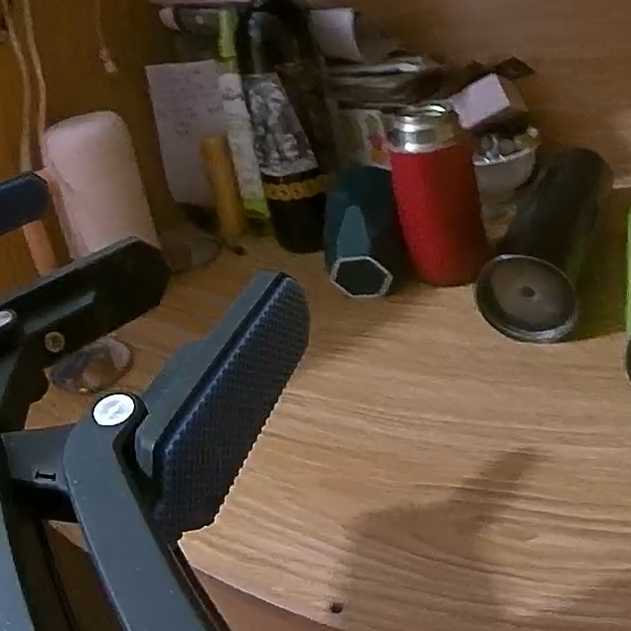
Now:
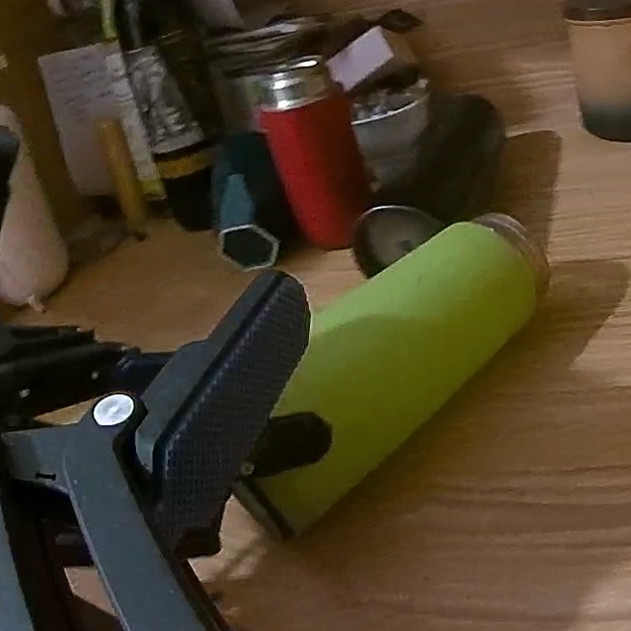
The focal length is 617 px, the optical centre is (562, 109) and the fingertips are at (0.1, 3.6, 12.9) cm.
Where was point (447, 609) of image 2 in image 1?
[570, 625]
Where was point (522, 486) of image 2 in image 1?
out of view
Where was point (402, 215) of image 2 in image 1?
[526, 264]
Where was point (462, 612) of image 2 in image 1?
[583, 628]
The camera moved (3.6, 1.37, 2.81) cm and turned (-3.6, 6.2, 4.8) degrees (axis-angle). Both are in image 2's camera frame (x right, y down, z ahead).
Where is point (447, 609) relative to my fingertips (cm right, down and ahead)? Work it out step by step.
Match in image 1: (570, 625)
Lens distortion: too large to triangulate
Estimated depth ≈ 15.2 cm
Right of the camera ≈ -3.8 cm
Down from the camera ≈ 16.7 cm
From the fingertips = (right, down, depth) - fingertips = (-3.8, 16.7, 15.2) - (0.1, 3.6, 12.9) = (-3.9, 13.1, 2.3) cm
Between the fingers? no
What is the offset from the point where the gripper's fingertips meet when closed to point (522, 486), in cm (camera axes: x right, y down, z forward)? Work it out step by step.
Match in image 1: out of view, so can't triangulate
Estimated depth ≈ 20.5 cm
Right of the camera ≈ -1.6 cm
Down from the camera ≈ 14.5 cm
From the fingertips = (right, down, depth) - fingertips = (-1.6, 14.5, 20.5) - (0.1, 3.6, 12.9) = (-1.7, 10.9, 7.6) cm
Between the fingers? no
